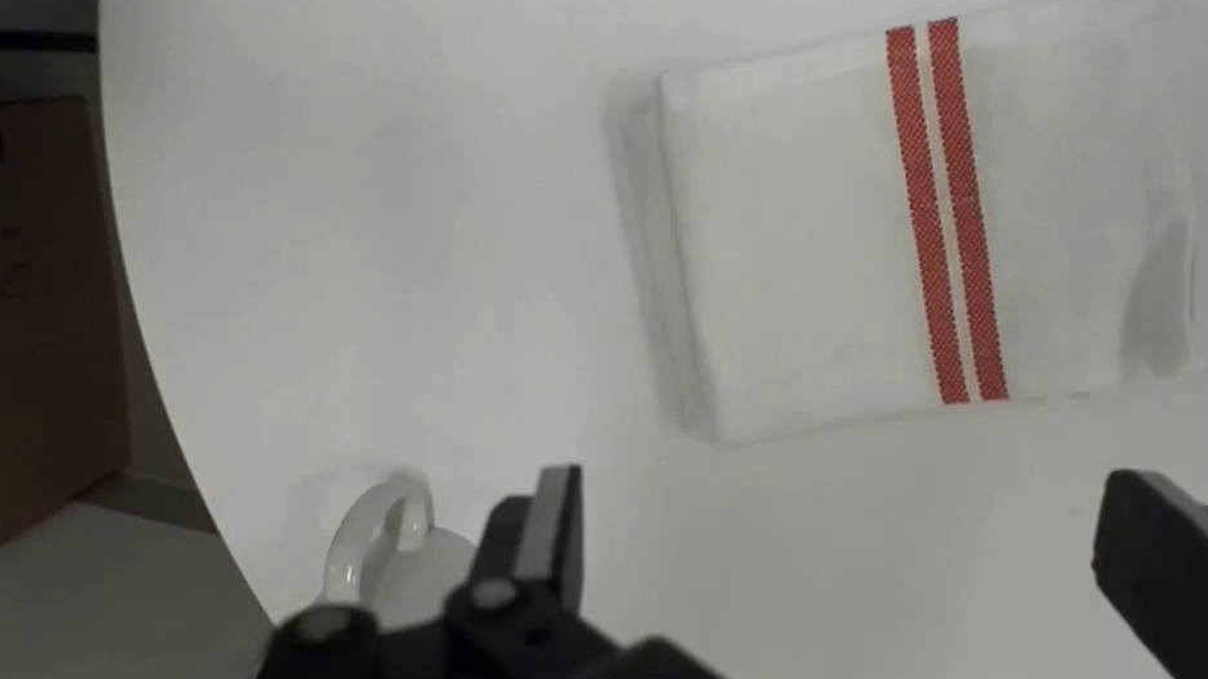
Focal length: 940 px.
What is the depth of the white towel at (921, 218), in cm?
35.4
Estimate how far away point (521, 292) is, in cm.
42.0
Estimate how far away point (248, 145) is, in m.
0.43
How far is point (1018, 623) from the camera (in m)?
0.42
